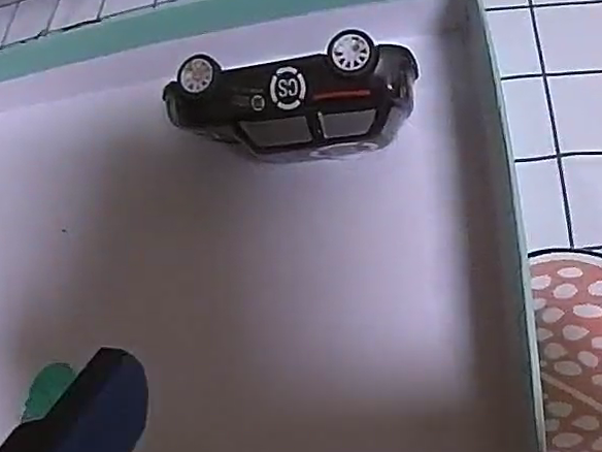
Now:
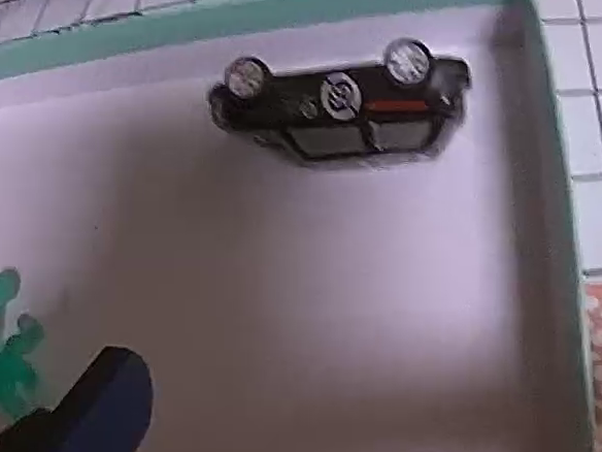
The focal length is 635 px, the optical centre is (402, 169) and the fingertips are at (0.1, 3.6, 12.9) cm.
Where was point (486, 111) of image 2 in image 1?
[435, 99]
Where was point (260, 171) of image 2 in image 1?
[218, 167]
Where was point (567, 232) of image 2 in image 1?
[511, 213]
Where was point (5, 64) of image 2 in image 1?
out of view
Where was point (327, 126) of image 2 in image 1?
[276, 118]
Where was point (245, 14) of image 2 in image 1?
[201, 16]
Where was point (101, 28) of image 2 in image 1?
[65, 36]
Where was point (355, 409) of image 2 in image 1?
[317, 398]
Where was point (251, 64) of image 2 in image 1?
[201, 61]
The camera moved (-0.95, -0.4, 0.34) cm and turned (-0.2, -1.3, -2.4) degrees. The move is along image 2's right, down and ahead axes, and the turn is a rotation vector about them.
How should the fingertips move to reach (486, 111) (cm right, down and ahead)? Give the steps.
In image 1: (435, 99)
Lens distortion: small
Corrected for the turn = (435, 99) rotated by (0.2, 1.3, 2.4) degrees = (452, 98)
Disparity in x = 452 - 486 = -34 px
Pixels from centre = 452 - 402 = 50 px
Depth = (focal length * move right - pixels from centre * move ahead) / disparity = (635 * (-0.95) - 50 * 0.34) / (-34) = (-603.25 - 17) / (-34) = -620.25 / (-34) = 18.2 cm
Right of the camera = (x - centre x) * depth / focal length = (486 - 402) * 18.2 / 635 = 2.4 cm
Down from the camera = (y - centre y) * depth / focal length = (111 - 169) * 18.2 / 635 = -1.7 cm
From the fingertips = (right, down, depth) - fingertips = (2.4, -1.7, 18.2) - (0.1, 3.6, 12.9) = (2.3, -5.3, 5.3) cm
Would the fingertips close on that exact spot? no
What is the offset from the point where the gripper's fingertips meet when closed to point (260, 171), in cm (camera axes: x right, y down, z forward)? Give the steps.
In image 1: (218, 167)
Lens distortion: too large to triangulate
Estimated depth: about 19.2 cm
Right of the camera = (x - centre x) * depth / focal length = (260 - 402) * 19.2 / 635 = -4.3 cm
Down from the camera = (y - centre y) * depth / focal length = (171 - 169) * 19.2 / 635 = 0.1 cm
From the fingertips = (right, down, depth) - fingertips = (-4.3, 0.1, 19.2) - (0.1, 3.6, 12.9) = (-4.4, -3.5, 6.3) cm
Would the fingertips close on that exact spot? no
